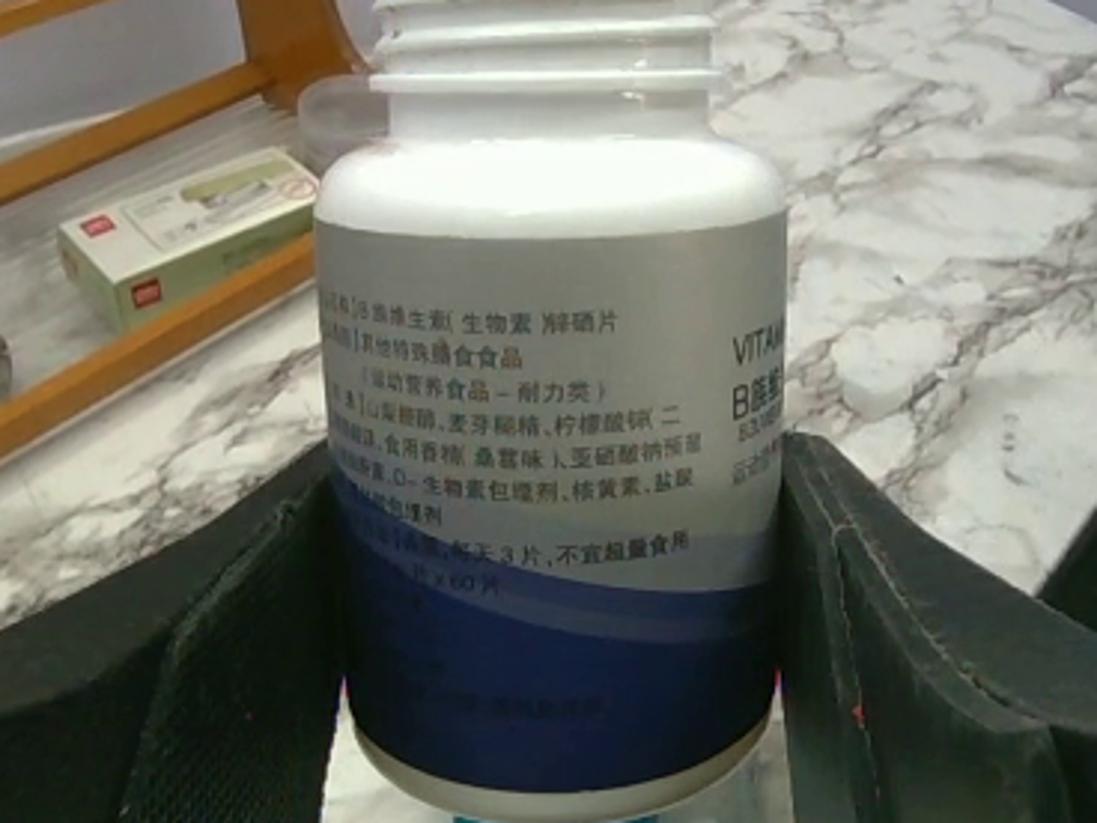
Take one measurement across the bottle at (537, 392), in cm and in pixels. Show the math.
True size: about 4.5 cm
Edges: (329, 392), (779, 392)
Size in pixels = 779 - 329 = 450 px
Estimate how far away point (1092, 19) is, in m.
0.888
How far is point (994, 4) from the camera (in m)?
0.848
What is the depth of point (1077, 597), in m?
0.285
